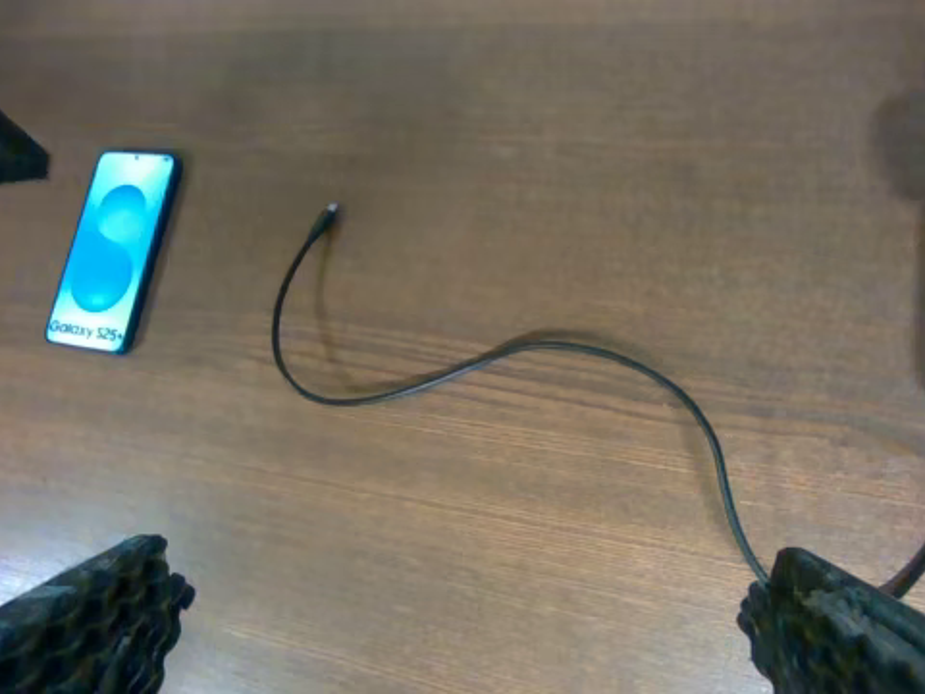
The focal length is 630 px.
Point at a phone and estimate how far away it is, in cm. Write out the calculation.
Pixel: (112, 259)
Edges: (86, 348), (141, 153)
Span in pixels = sqrt((141 - 86)**2 + (348 - 153)**2) = 203 px
Physical span ~ 15.8 cm
Depth = focal length * physical span / span in pixels = 630 * 15.8 / 203 = 49.0 cm
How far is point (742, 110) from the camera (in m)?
0.404
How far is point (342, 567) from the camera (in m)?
0.392
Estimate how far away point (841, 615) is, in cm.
7.6
